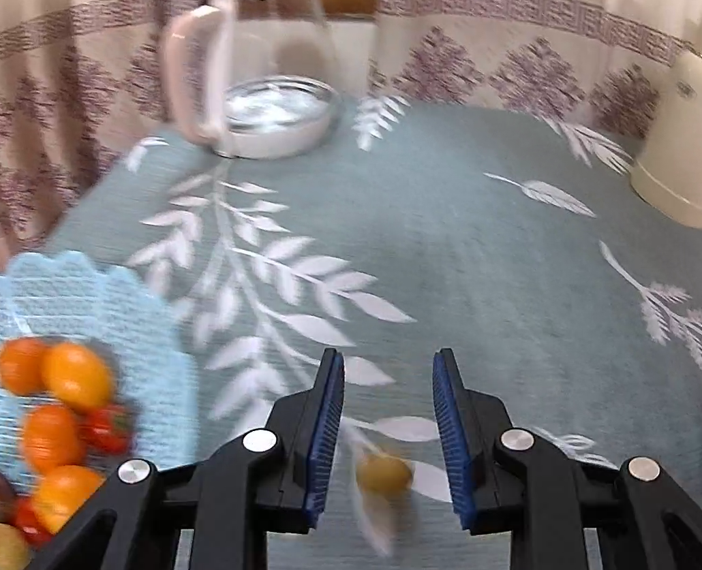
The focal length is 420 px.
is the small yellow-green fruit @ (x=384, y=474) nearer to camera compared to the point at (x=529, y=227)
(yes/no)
yes
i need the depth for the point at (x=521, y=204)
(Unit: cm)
~35.2 centimeters
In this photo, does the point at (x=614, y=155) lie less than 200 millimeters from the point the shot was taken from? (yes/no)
no
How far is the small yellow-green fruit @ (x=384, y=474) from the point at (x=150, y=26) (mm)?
~615 millimeters
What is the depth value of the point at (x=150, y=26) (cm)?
~46.5 centimeters
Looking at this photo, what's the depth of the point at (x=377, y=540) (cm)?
~16.7 centimeters
